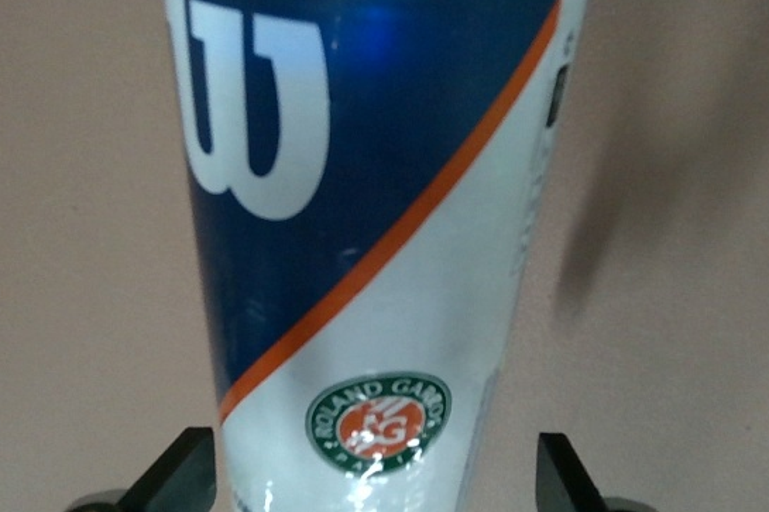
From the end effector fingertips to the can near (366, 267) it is 10 cm.
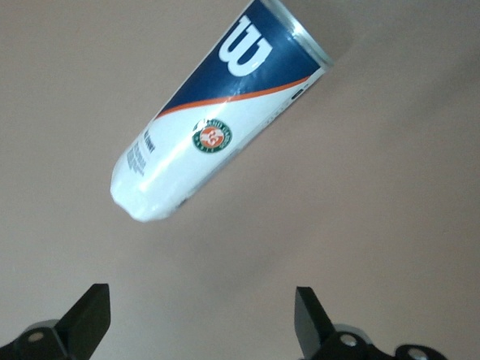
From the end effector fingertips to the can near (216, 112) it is 13 cm.
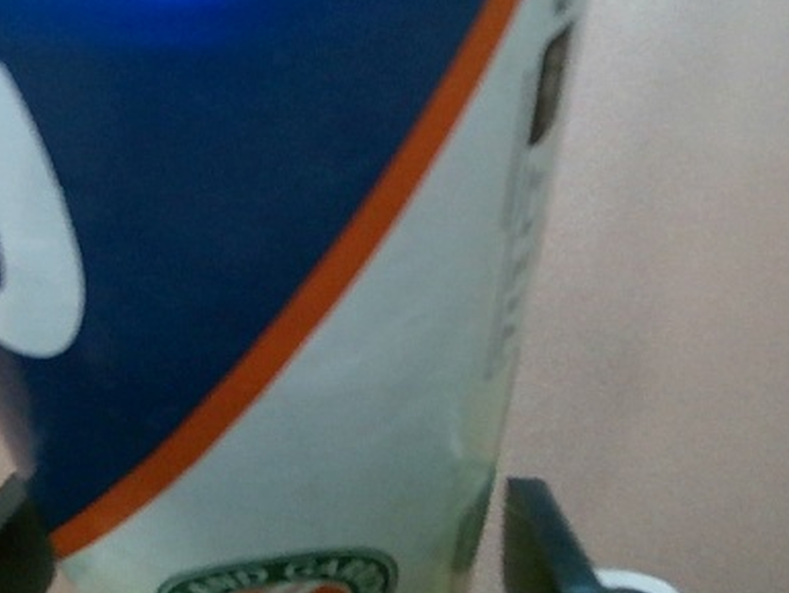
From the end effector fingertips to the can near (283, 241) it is 10 cm.
